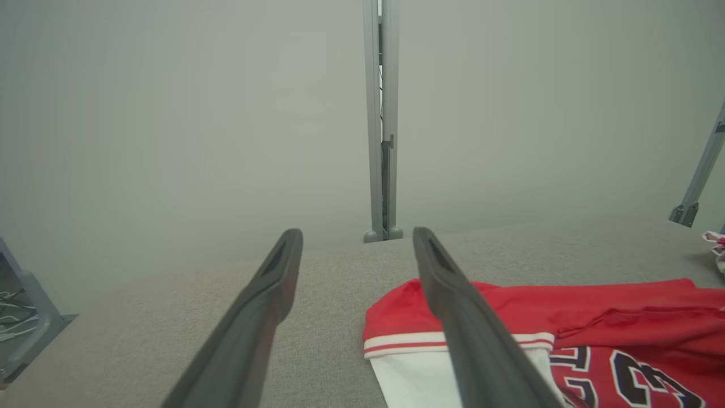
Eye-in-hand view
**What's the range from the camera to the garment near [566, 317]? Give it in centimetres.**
Looks like 23.5 centimetres.

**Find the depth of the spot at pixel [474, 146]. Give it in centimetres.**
About 72.6 centimetres from the camera.

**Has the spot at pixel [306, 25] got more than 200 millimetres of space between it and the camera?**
Yes.

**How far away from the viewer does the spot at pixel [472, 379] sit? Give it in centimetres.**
Depth: 6.0 centimetres.

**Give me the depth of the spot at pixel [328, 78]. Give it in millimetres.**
Estimated at 614 millimetres.

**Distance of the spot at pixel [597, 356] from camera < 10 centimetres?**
No.

